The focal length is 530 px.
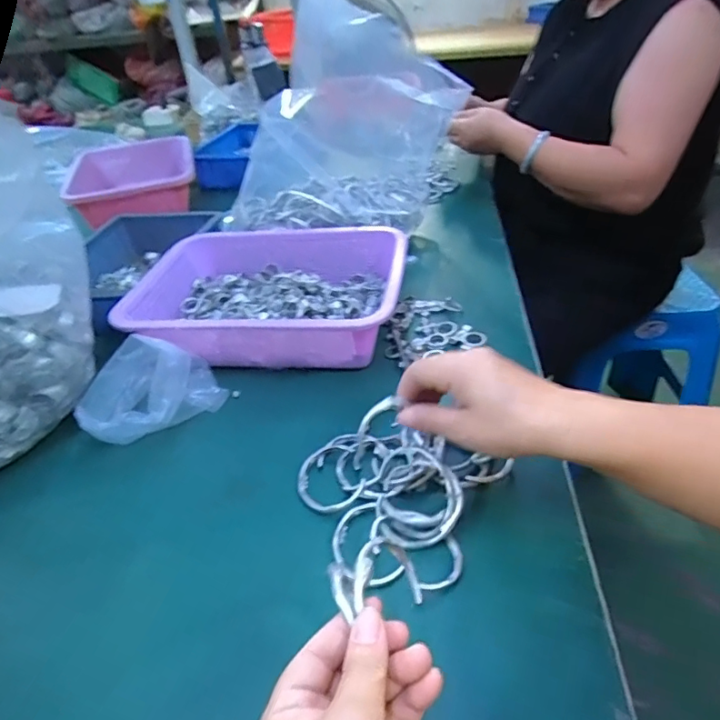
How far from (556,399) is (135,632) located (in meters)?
0.325

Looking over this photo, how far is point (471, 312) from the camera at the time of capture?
0.622 meters

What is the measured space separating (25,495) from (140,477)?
0.103 metres

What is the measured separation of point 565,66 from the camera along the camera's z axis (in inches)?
31.82

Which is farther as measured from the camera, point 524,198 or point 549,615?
point 524,198

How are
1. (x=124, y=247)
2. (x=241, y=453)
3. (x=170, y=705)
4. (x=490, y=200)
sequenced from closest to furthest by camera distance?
(x=170, y=705) < (x=241, y=453) < (x=124, y=247) < (x=490, y=200)

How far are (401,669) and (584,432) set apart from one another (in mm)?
172

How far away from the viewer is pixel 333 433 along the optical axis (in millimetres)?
493

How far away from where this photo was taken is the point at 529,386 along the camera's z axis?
1.112 ft

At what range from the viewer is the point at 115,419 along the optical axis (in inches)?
19.33

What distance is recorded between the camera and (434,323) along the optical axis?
61.4cm

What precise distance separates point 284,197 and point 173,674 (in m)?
0.614

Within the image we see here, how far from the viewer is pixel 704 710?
2.952ft

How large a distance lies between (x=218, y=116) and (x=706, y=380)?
1.202 metres

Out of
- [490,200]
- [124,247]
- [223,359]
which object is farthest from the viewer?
[490,200]

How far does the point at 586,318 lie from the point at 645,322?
135mm

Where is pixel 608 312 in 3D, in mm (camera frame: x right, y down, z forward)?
(434, -83, 917)

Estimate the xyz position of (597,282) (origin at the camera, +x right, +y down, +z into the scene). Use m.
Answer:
(0.415, -0.136, 0.918)

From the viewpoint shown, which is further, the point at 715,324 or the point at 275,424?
the point at 715,324

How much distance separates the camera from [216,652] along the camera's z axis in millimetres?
347

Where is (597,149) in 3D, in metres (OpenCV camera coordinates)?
(0.328, -0.290, 0.724)

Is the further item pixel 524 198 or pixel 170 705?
pixel 524 198

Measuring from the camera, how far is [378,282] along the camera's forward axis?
0.664 m
